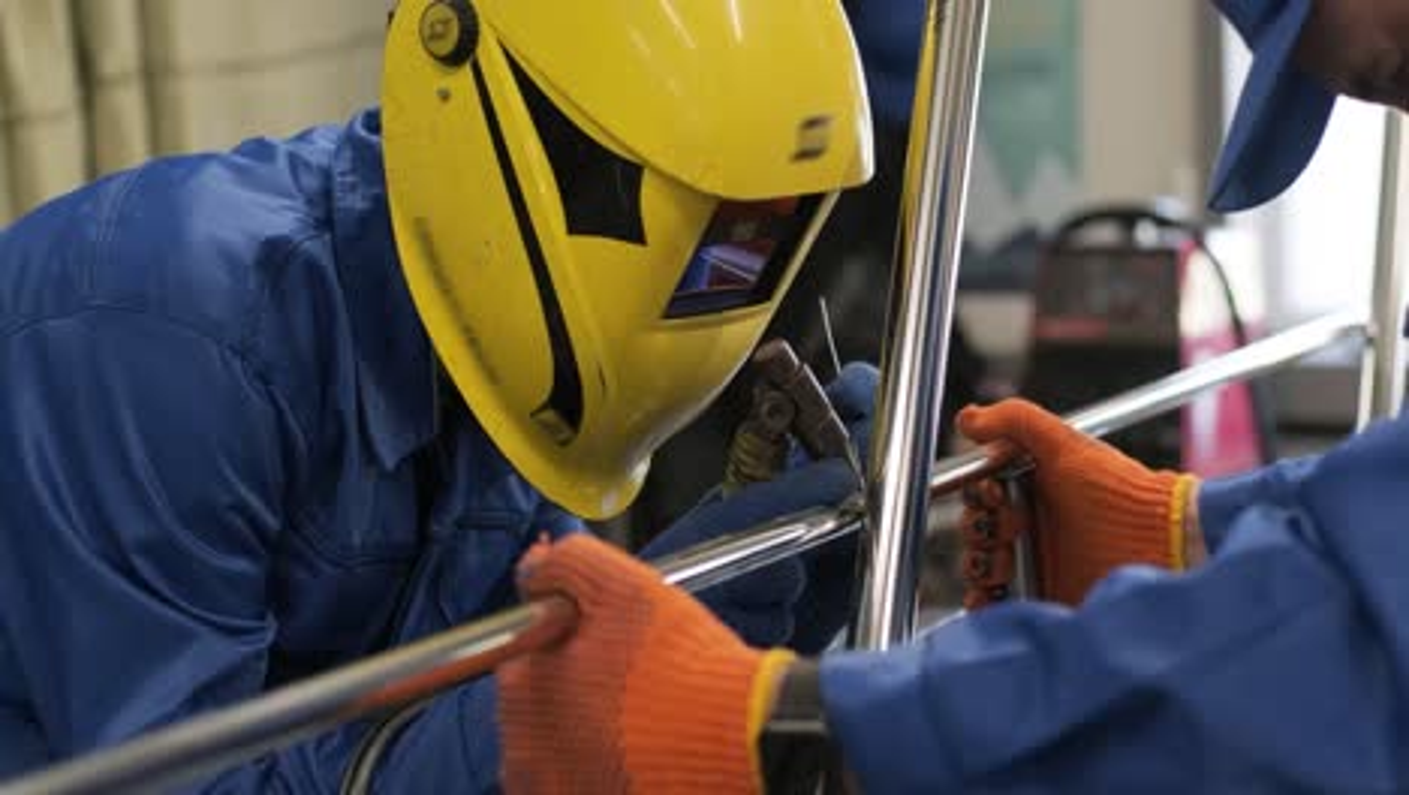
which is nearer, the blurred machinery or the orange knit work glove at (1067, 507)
orange knit work glove

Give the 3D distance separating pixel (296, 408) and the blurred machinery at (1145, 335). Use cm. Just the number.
187

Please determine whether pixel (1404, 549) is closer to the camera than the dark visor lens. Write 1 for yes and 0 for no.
1

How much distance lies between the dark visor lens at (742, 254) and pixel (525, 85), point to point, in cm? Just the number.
14

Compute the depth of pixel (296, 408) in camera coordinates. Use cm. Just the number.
159

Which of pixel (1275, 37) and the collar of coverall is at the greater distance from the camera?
collar of coverall

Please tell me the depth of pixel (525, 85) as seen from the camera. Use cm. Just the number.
155

